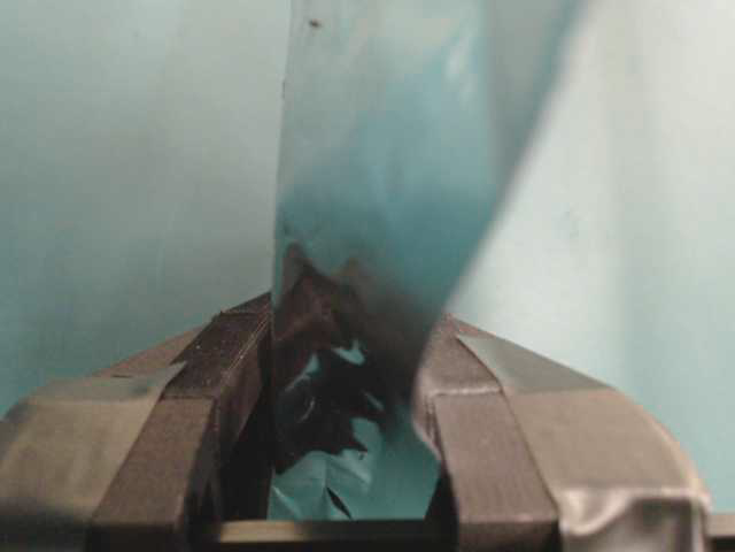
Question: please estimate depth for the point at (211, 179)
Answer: Close to 17.6 cm.

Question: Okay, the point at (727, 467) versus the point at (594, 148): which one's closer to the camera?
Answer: The point at (727, 467) is closer.

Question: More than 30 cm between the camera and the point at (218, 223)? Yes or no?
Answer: no

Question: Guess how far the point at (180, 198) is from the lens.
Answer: The point at (180, 198) sits about 17.1 cm away.

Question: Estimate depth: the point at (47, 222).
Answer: 16.2 cm from the camera.

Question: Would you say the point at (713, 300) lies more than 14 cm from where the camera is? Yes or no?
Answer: yes

